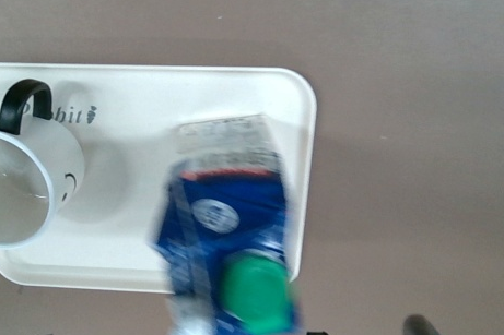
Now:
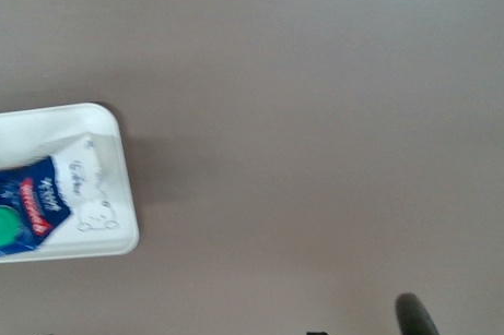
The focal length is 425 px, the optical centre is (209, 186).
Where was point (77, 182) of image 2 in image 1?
hidden
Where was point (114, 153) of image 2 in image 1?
[295, 153]
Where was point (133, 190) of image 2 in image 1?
[303, 209]
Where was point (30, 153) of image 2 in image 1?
[161, 133]
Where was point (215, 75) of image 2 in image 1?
[483, 57]
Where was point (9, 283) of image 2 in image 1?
[79, 315]
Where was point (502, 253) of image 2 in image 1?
out of view
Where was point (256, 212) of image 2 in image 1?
[471, 263]
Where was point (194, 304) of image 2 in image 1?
out of view
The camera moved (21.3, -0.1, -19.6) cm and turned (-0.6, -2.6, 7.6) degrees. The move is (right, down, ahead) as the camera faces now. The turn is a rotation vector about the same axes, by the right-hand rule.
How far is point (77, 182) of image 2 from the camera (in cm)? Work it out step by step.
Match in image 1: hidden, so can't triangulate
Depth by eye: about 51.4 cm
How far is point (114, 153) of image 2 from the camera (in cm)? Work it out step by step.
Match in image 1: (295, 153)
Lens distortion: small
Without the rotation = (295, 153) rotated by (0.6, 2.6, -7.6) degrees = (310, 136)
Shift in x = 310 - 114 = 196 px
Pixels from centre = 310 - 209 = 101 px
Depth = (focal length * move right - pixels from centre * move ahead) / shift = (425 * 21.3 - 101 * (-19.6)) / 196 = (9052.5 - (-1979.6)) / 196 = 11032.1 / 196 = 56.3 cm
